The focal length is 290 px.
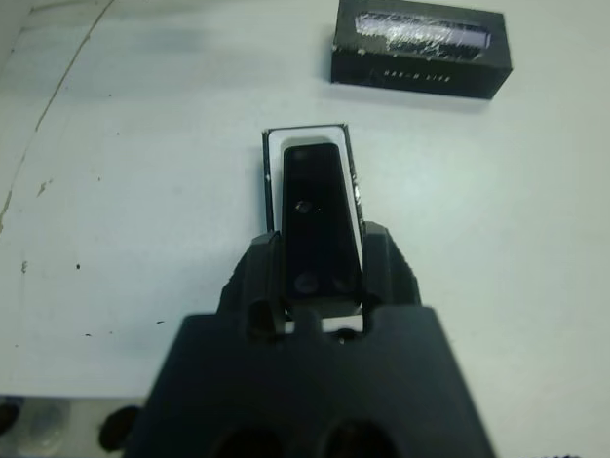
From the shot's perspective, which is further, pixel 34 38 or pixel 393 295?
pixel 34 38

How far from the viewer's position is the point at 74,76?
210 millimetres

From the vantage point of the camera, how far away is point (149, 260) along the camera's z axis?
6.31 inches

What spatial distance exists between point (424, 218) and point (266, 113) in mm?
120

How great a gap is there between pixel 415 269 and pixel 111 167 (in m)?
0.189

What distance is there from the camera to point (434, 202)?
169 mm

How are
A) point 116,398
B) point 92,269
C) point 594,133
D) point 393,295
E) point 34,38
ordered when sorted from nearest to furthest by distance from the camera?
point 393,295 < point 116,398 < point 92,269 < point 594,133 < point 34,38

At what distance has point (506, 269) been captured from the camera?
0.153m

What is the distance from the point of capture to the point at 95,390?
0.451ft

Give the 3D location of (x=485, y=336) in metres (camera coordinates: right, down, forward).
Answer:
(0.092, 0.055, 0.140)

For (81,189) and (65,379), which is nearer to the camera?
(65,379)

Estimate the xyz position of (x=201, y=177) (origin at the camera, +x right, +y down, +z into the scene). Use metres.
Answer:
(-0.062, -0.030, 0.178)

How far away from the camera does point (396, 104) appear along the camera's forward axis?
0.195 m

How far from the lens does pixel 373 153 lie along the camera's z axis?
18.1cm

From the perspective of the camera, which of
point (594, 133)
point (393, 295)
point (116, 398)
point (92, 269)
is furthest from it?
point (594, 133)

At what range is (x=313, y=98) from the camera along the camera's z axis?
7.78 inches

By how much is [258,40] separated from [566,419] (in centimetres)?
29.2

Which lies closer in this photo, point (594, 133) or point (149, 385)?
point (149, 385)

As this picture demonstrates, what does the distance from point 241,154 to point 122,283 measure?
0.098 metres

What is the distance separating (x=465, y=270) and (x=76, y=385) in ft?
0.676

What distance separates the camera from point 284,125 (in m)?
0.190

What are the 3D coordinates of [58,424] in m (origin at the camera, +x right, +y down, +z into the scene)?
(-0.117, 0.092, 0.132)

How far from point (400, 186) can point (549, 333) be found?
0.360ft
